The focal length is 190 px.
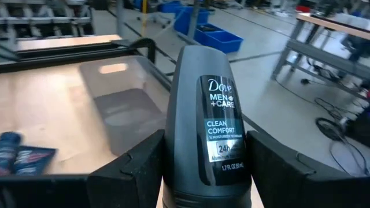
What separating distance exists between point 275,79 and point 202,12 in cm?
148.0

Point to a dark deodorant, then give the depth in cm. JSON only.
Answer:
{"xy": [205, 115], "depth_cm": 8.4}

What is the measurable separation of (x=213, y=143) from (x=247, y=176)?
0.078ft

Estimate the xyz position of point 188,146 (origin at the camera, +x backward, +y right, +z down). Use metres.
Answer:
(-0.082, 0.001, 0.018)

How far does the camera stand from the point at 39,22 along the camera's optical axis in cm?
172.9

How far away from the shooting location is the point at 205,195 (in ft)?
0.249

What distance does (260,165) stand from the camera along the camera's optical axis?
84 mm

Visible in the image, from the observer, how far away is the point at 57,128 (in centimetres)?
33.3

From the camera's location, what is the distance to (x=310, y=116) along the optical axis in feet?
6.529

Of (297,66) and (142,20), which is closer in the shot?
(297,66)

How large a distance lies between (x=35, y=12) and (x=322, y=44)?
127.20 inches

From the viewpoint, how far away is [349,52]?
2089 millimetres

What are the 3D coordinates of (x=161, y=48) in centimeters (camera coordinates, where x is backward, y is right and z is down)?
(-270.9, -35.4, -82.2)

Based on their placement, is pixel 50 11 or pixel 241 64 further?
pixel 241 64

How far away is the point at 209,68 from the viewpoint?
0.306ft

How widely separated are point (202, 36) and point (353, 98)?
2.201 metres

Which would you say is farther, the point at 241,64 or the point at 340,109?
the point at 241,64

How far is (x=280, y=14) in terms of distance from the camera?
5.264 metres
